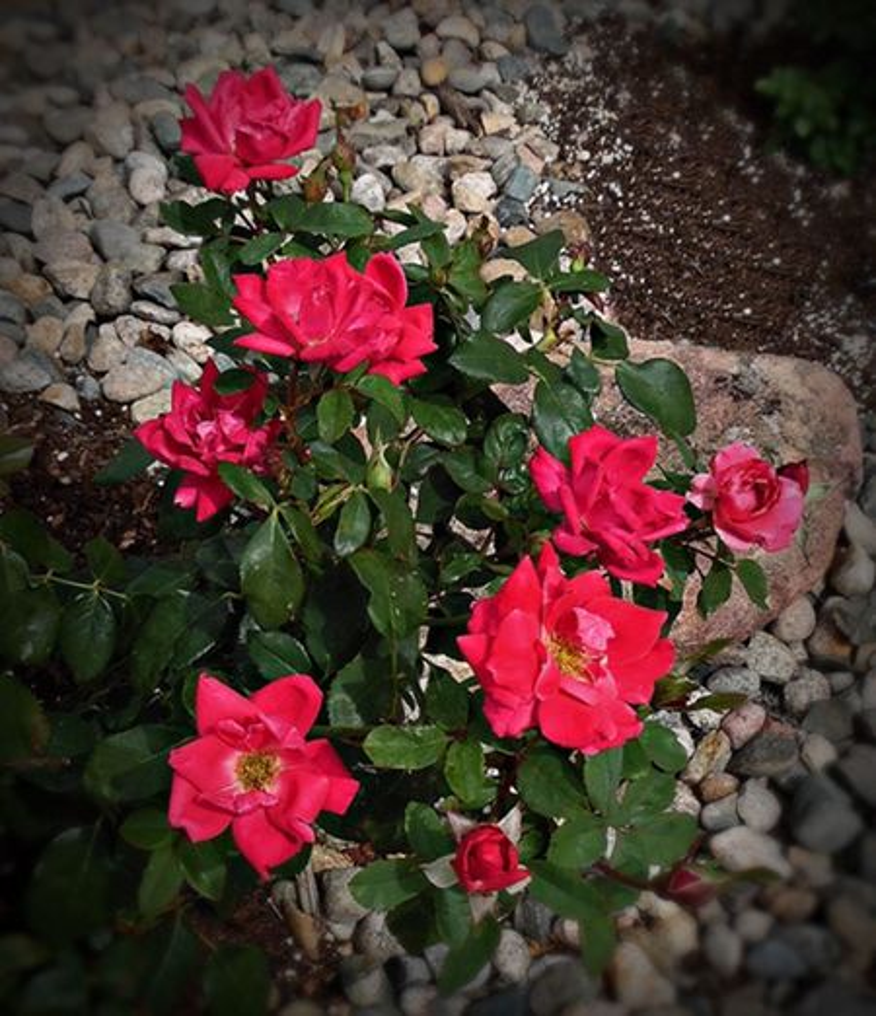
The estimated length of the green leaf at column 69, row 886 is 5 centimeters.
The estimated length of the gray stone at column 748, row 851 is 4 centimeters.
The estimated length of the pink flower cluster at column 337, row 316 is 8 centimeters.
